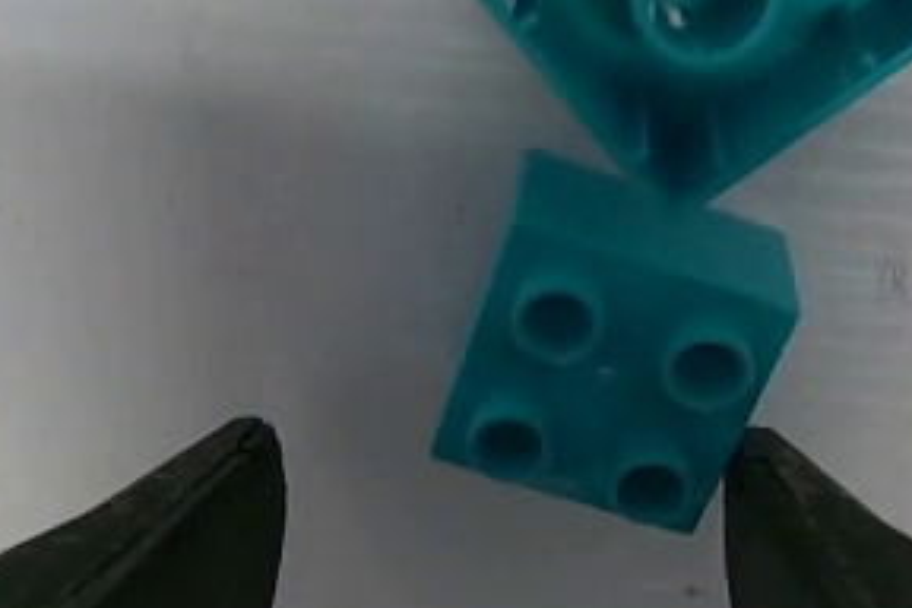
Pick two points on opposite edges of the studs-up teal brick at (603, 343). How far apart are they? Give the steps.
Actual size ≈ 3.1 cm
Endpoints: (484, 304), (761, 395)
Size in pixels = √((761 − 484)² + (395 − 304)²) = 292 px
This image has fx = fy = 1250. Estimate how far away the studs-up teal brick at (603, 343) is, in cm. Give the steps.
Depth = focal length × actual size ÷ size in pixels = 1250 × 3.1 ÷ 292 = 13.3 cm
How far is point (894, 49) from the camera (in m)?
0.11
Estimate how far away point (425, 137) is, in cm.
14.0
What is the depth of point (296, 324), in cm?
15.3
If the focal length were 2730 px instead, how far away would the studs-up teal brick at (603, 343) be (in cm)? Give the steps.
Depth = focal length × actual size ÷ size in pixels = 2730 × 3.1 ÷ 292 = 29.0 cm
